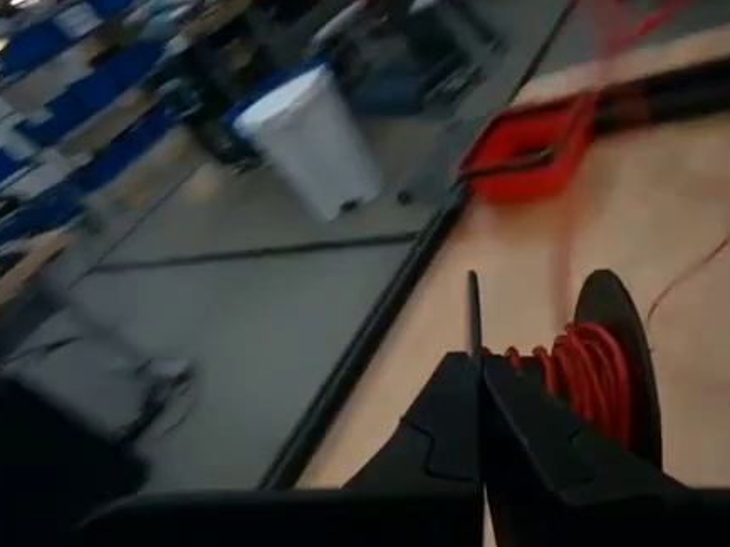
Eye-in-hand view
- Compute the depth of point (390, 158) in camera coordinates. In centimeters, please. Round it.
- 290 cm
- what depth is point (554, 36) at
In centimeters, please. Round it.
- 284 cm
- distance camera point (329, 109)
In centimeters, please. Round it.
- 243 cm
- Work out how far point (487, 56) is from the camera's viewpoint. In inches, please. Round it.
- 74 in
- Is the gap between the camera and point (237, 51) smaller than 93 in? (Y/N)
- N
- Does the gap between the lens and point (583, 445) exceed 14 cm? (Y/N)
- N
